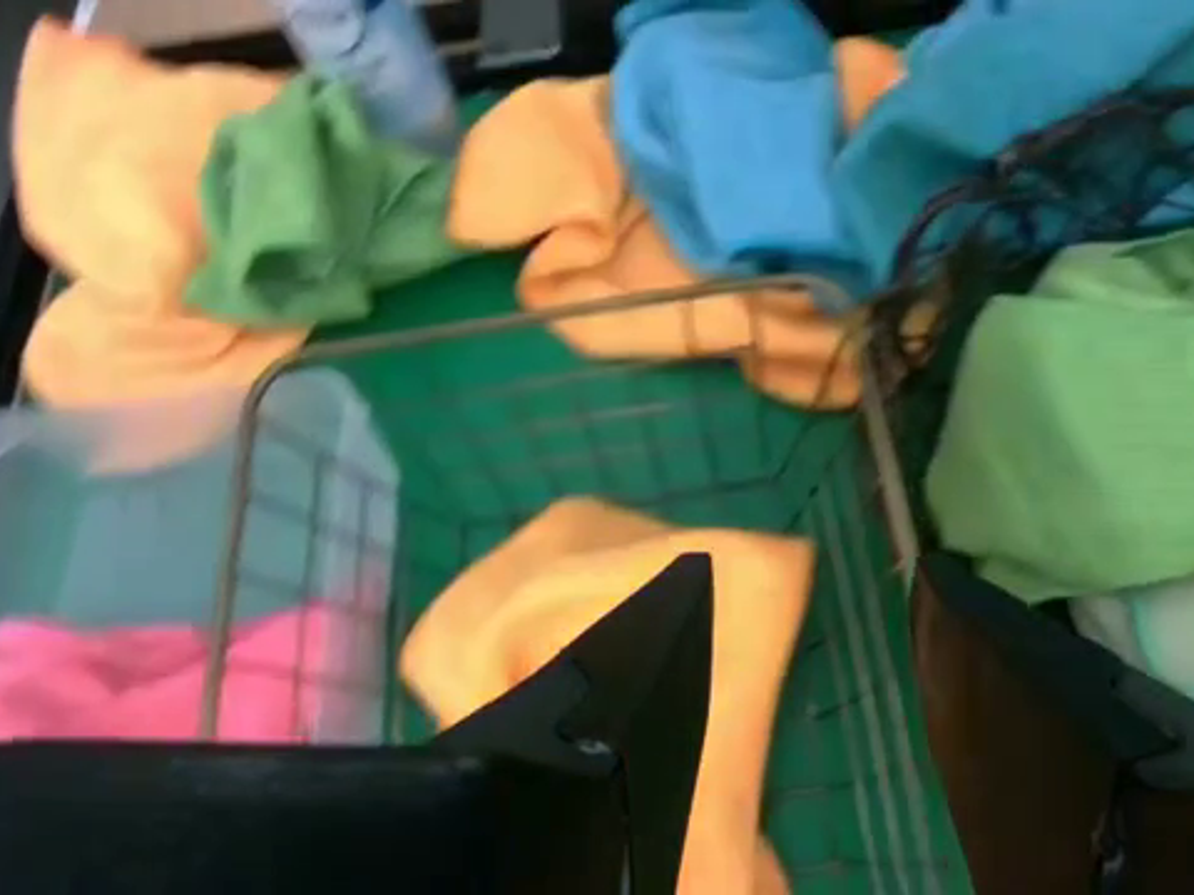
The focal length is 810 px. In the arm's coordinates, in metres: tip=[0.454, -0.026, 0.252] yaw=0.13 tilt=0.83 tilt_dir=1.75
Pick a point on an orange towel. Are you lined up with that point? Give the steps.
Orange towel: pixel (541, 587)
Where the gripper would land, going straight down: (778, 785)
Error right in the image ≈ -0.084 m
Error up in the image ≈ 0.060 m
Image right, in the arm's axes = (cos(yaw), sin(yaw)) = (cos(0.13), sin(0.13)) = (0.992, 0.130)
Image up, in the arm's axes = (-sin(yaw), cos(yaw)) = (-0.130, 0.992)
Move = error right × image right + error up × image up = -0.084 × (0.992, 0.130) + 0.060 × (-0.130, 0.992) = (-0.091, 0.049) m
New position = tip + move = (0.454, -0.026) + (-0.091, 0.049) = (0.363, 0.023) m
Distance to move = √((-0.091)² + 0.049²) = 0.103 m
Lined up (within 0.02 m)? 0.103 ≥ 0.02, so no
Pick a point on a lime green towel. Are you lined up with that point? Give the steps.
Lime green towel: pixel (324, 200)
Where the gripper would land, going straight down: (778, 785)
Error right in the image ≈ -0.204 m
Error up in the image ≈ 0.248 m
Image right, in the arm's axes = (cos(yaw), sin(yaw)) = (cos(0.13), sin(0.13)) = (0.992, 0.130)
Image up, in the arm's axes = (-sin(yaw), cos(yaw)) = (-0.130, 0.992)
Move = error right × image right + error up × image up = -0.204 × (0.992, 0.130) + 0.248 × (-0.130, 0.992) = (-0.235, 0.219) m
New position = tip + move = (0.454, -0.026) + (-0.235, 0.219) = (0.219, 0.193) m
Distance to move = √((-0.235)² + 0.219²) = 0.321 m
Lined up (within 0.02 m)? 0.321 ≥ 0.02, so no
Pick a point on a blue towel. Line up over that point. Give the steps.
Blue towel: pixel (722, 85)
Where the gripper would land, going straight down: (778, 785)
Error right in the image ≈ -0.016 m
Error up in the image ≈ 0.342 m
Image right, in the arm's axes = (cos(yaw), sin(yaw)) = (cos(0.13), sin(0.13)) = (0.992, 0.130)
Image up, in the arm's axes = (-sin(yaw), cos(yaw)) = (-0.130, 0.992)
Move = error right × image right + error up × image up = -0.016 × (0.992, 0.130) + 0.342 × (-0.130, 0.992) = (-0.060, 0.337) m
New position = tip + move = (0.454, -0.026) + (-0.060, 0.337) = (0.394, 0.311) m
Distance to move = √((-0.060)² + 0.337²) = 0.342 m
Lined up to begin with (within 0.02 m)? 0.342 ≥ 0.02, so no
